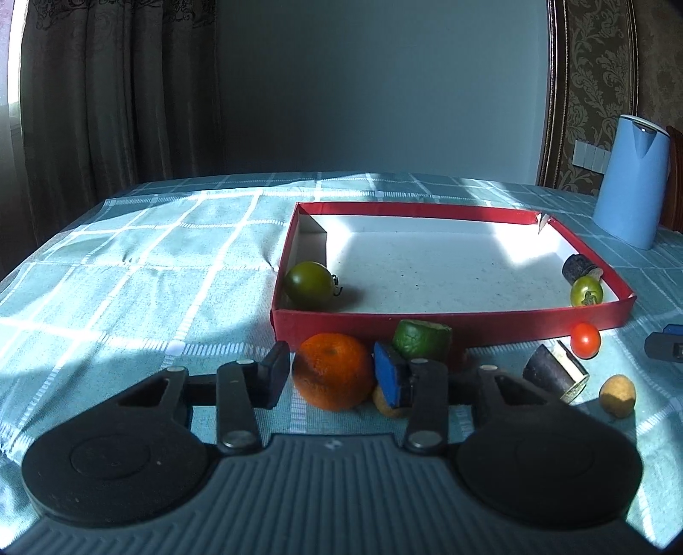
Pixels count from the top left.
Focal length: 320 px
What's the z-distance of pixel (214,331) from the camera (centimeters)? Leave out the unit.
20.9
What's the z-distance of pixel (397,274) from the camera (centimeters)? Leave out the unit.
27.5
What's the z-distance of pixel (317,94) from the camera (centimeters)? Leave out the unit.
103.3
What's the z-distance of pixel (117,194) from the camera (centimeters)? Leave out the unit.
51.2
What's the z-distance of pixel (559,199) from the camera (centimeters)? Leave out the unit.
55.7
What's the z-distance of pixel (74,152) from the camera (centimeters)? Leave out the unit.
57.4
